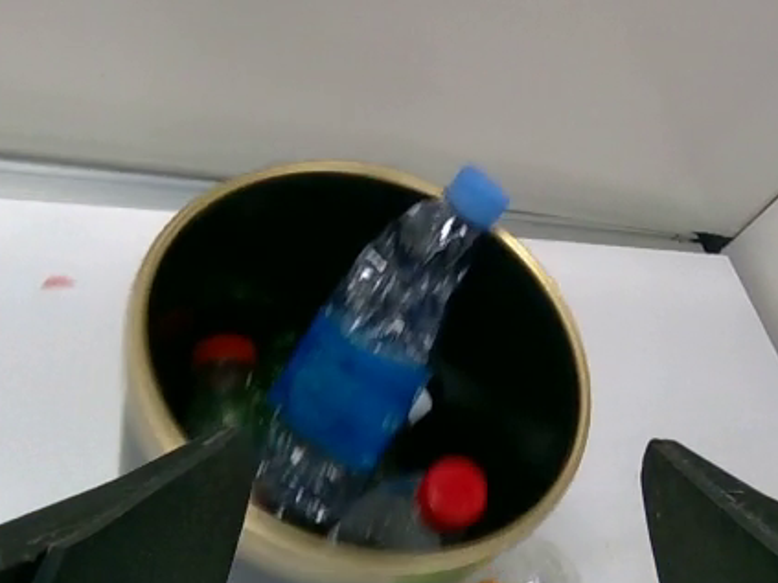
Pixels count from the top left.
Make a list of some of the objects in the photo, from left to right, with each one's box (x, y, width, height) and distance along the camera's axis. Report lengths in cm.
clear plastic bottle: [184, 333, 79, 103], 43.5 cm
clear plastic bottle: [257, 167, 251, 365], 39.0 cm
clear plastic bottle: [329, 456, 158, 96], 34.7 cm

